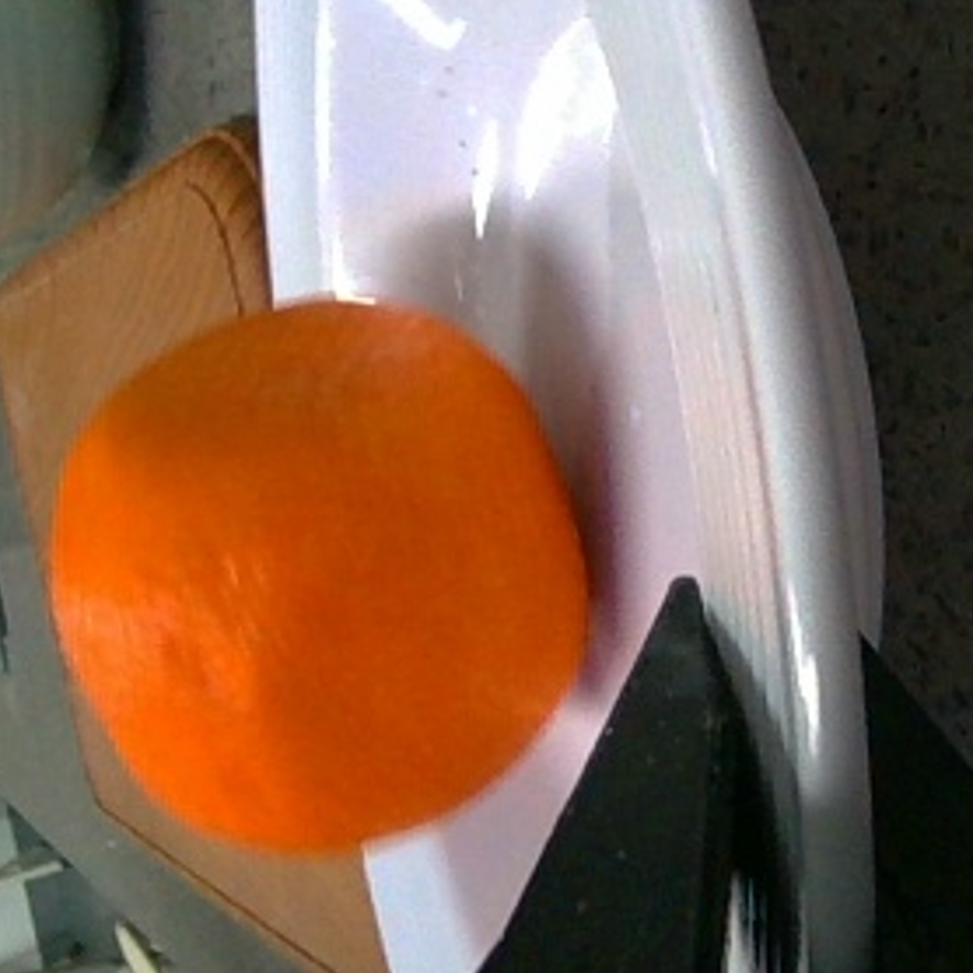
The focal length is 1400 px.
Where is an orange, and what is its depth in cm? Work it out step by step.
Location: (320, 572)
Edges: (69, 658), (564, 493)
Span in pixels = √((564 − 69)² + (658 − 493)²) = 522 px
Actual span ≈ 6.1 cm
Distance from the camera = focal length × actual span ÷ span in pixels = 1400 × 6.1 ÷ 522 = 16.4 cm
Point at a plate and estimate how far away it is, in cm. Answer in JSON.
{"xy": [530, 141], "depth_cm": 18.8}
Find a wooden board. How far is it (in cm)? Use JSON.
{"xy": [169, 257], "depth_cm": 33.9}
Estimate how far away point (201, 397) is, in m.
0.168
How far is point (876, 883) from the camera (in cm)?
7.1
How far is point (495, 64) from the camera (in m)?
0.190
